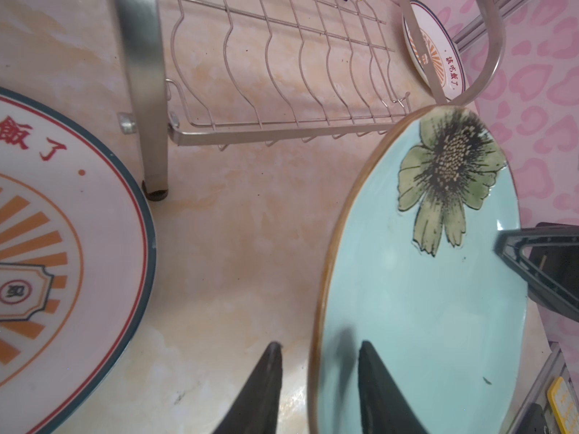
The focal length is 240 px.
<question>How far do I need to slide sideways to line up with the dish rack seen at (146,93)? Reply in plain English.</question>
<answer>61 millimetres left, roughly.</answer>
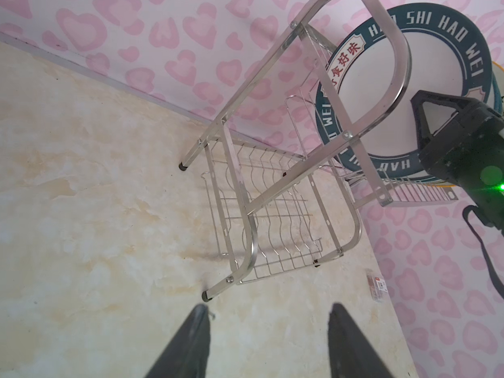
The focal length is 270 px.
<question>How far do I need to slide sideways to line up with the navy-lettered plate seen at (436,61)? Reply in plain English.</question>
<answer>198 millimetres right, roughly.</answer>
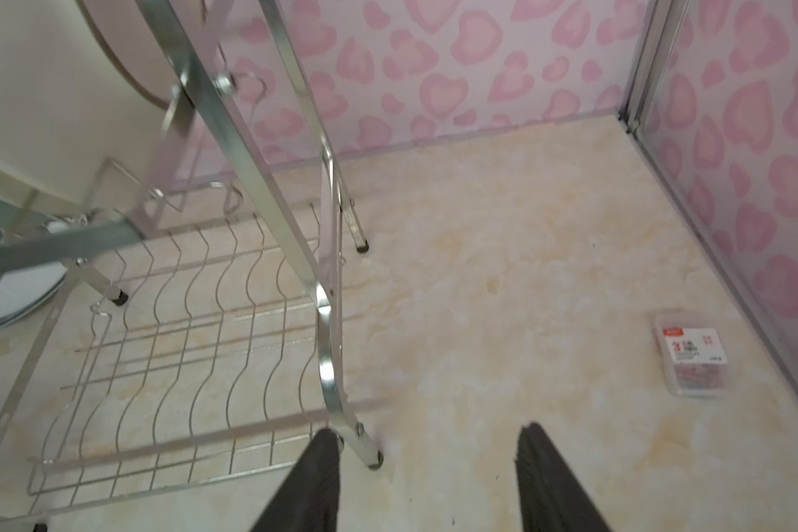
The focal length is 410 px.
<question>How far do I need to slide sideways to line up with the small box seen at (693,352)? Reply in plain English.</question>
<answer>251 millimetres right, roughly.</answer>
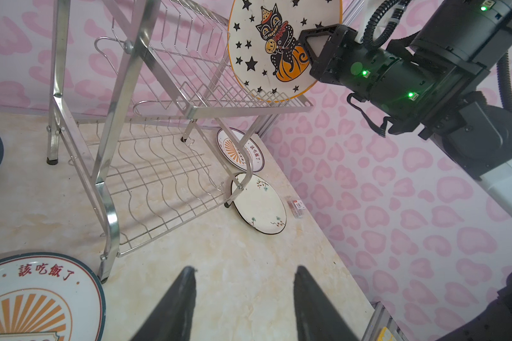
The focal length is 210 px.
<question>How far do I need to slide sideways to line up with the star-and-cat plate seen at (276,31)? Reply in plain English.</question>
<answer>59 millimetres right, roughly.</answer>
